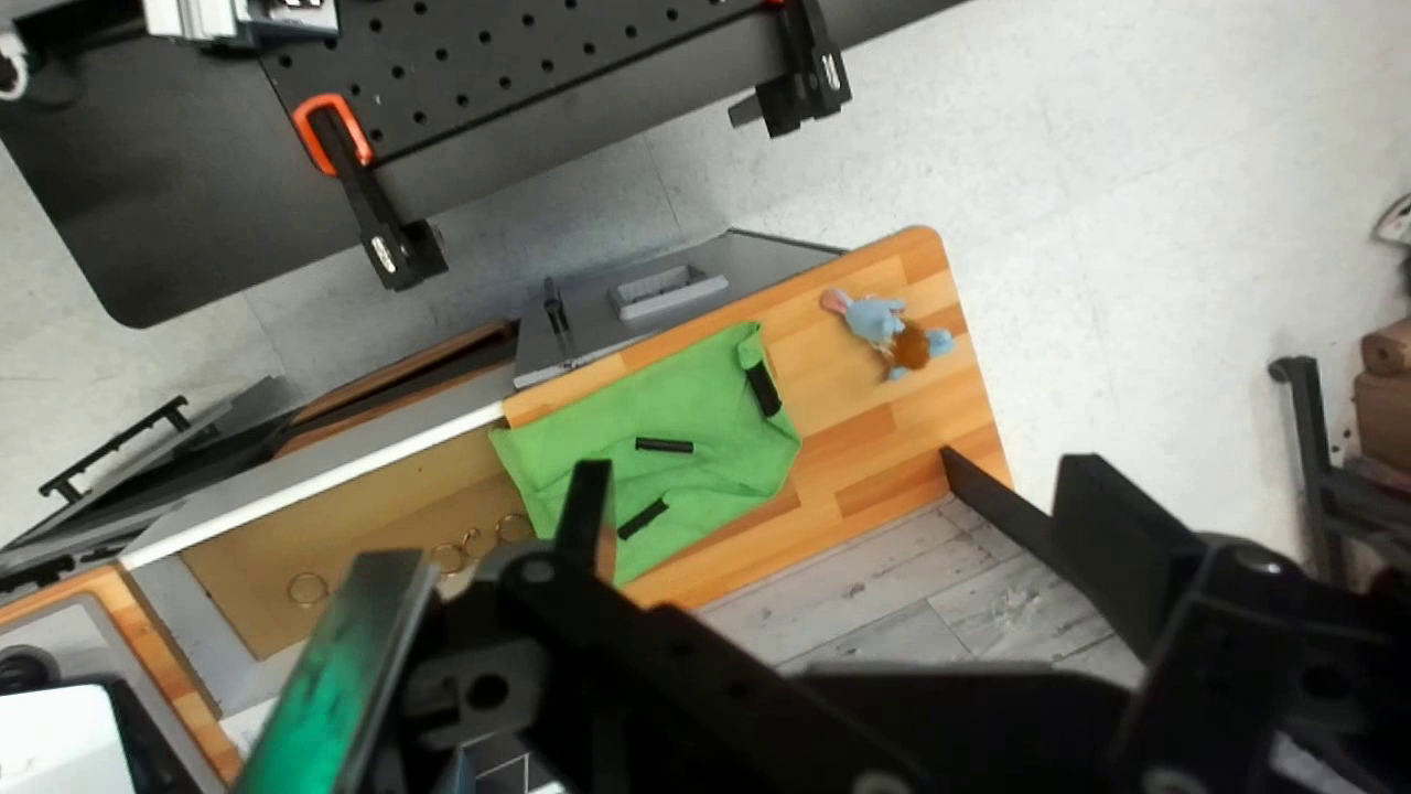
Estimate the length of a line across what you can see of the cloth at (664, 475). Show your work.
Physical size ≈ 15.0 cm
Edge pixels: (623, 379), (694, 542)
Size in the image = √((694 - 623)² + (542 - 379)²) = 178 px
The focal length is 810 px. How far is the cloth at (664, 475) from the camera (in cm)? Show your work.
Depth = focal length · physical size / size in the image = 810 · 15.0 / 178 = 68.3 cm
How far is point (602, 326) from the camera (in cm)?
78.3
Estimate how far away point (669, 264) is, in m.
1.086
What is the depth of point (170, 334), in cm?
114.7
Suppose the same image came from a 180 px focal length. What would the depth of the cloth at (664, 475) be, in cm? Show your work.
Depth = focal length · physical size / size in the image = 180 · 15.0 / 178 = 15.2 cm
